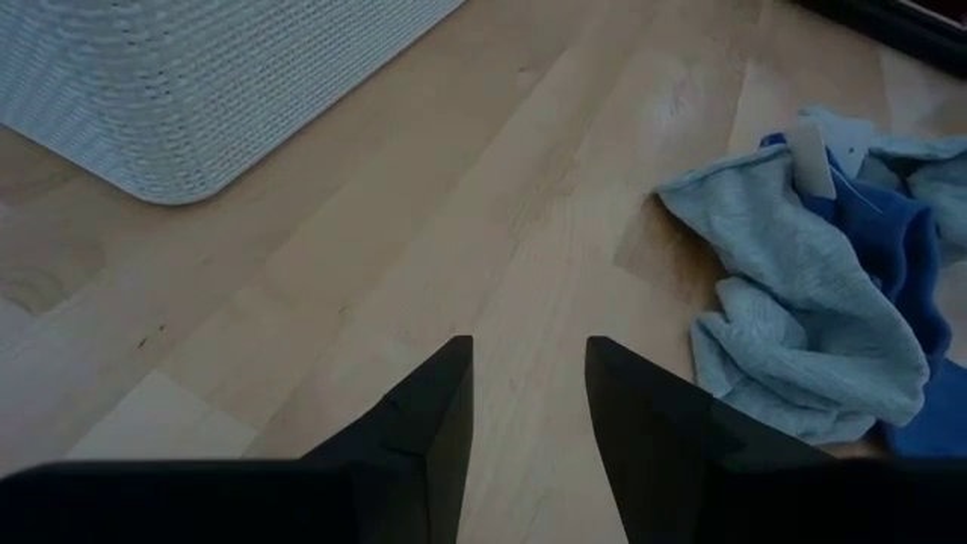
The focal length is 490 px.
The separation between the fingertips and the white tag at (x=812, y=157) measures 0.20 metres.
